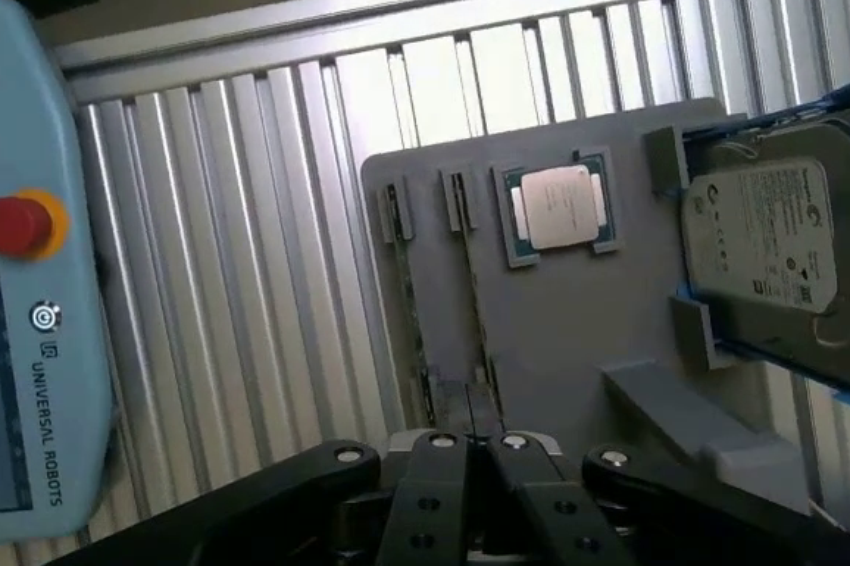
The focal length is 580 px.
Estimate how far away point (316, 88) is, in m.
0.336
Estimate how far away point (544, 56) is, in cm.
33.2
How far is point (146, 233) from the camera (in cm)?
34.3
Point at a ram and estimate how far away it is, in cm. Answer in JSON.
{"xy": [474, 296], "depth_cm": 32.9}
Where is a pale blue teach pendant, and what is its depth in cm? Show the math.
Pixel: (12, 319)
Opposite edges: (29, 21), (29, 537)
Size in the image = 537 - 21 = 516 px
Physical size: about 27.8 cm
Distance from the camera = focal length * physical size / size in the image = 580 * 27.8 / 516 = 31.2 cm
